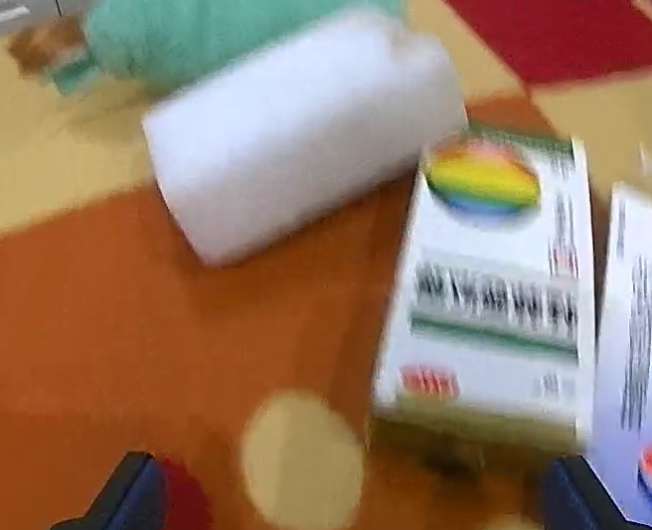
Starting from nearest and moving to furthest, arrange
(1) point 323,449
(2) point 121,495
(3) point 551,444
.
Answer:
(2) point 121,495
(3) point 551,444
(1) point 323,449

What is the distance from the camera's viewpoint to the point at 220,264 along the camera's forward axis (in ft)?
0.61

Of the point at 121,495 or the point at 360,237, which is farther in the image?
the point at 360,237

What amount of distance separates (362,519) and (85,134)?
181mm

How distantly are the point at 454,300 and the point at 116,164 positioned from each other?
0.14 metres

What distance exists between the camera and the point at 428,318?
5.53 inches

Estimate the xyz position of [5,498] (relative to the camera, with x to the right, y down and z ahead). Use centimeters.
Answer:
(-8.7, 6.1, 14.0)

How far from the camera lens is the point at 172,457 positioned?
0.486 feet

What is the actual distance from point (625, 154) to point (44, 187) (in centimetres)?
22.5

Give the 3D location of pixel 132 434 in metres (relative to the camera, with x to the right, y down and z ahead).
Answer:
(-0.052, 0.044, 0.152)

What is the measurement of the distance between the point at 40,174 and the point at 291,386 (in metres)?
0.14

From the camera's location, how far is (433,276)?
14.8 cm

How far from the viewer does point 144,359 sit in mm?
167

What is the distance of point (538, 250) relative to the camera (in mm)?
153

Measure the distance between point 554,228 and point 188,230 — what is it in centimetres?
9.9

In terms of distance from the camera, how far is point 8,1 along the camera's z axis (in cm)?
111.8

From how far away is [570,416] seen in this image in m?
0.12

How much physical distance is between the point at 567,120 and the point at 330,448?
0.544 ft

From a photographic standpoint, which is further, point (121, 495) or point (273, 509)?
point (273, 509)

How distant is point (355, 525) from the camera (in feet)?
0.45

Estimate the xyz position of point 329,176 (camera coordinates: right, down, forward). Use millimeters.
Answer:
(1, -24, 168)

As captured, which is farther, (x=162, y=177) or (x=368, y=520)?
(x=162, y=177)

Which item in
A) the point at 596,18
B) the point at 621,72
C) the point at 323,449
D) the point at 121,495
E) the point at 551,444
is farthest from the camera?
the point at 596,18
